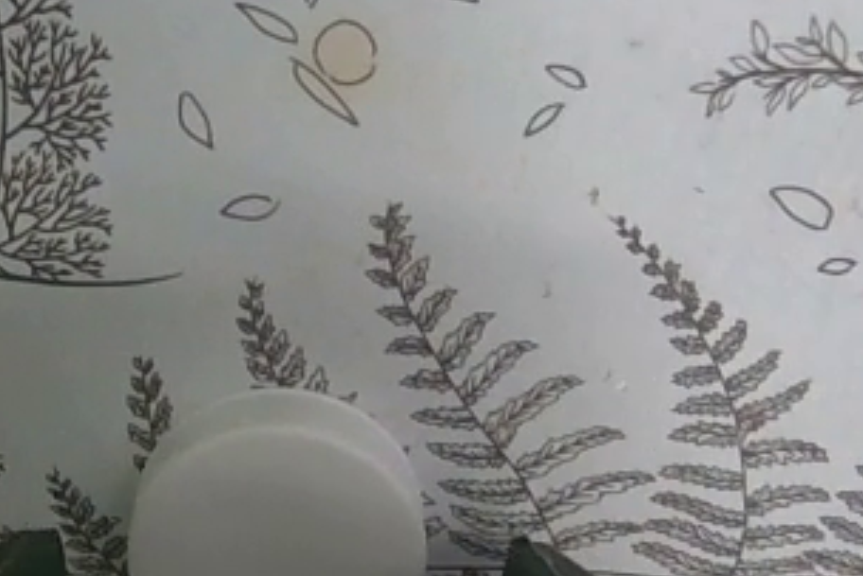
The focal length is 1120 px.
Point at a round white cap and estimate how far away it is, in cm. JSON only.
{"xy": [273, 537], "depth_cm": 14.1}
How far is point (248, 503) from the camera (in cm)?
13.9
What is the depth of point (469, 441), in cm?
14.9
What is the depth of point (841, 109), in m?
0.130
